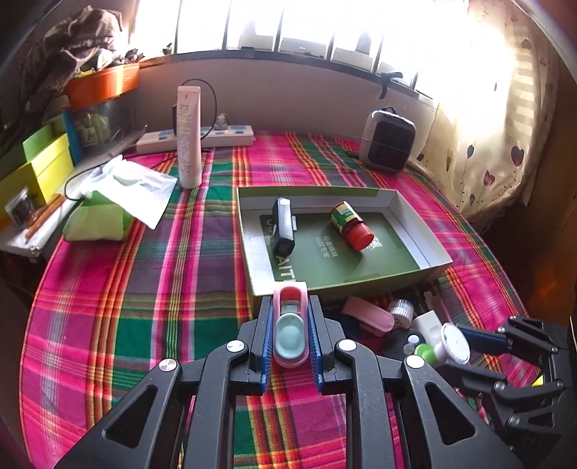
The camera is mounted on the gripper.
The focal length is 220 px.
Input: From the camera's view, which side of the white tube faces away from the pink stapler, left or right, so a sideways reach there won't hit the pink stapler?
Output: Left
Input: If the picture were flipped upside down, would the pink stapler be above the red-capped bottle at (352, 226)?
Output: Yes
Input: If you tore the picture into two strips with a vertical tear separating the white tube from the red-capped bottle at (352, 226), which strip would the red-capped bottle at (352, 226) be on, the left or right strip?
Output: Right
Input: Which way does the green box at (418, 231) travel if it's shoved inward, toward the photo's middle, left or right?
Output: Left
